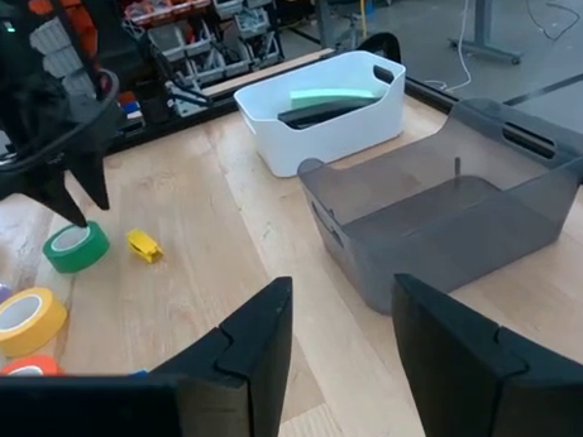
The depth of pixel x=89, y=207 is 557 mm.
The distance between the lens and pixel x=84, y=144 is 393 mm.
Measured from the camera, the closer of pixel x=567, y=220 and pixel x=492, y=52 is pixel x=567, y=220.
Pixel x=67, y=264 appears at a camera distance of 439 mm.
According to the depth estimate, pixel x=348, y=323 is 311 mm from the camera.
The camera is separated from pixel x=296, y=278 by 362 mm.
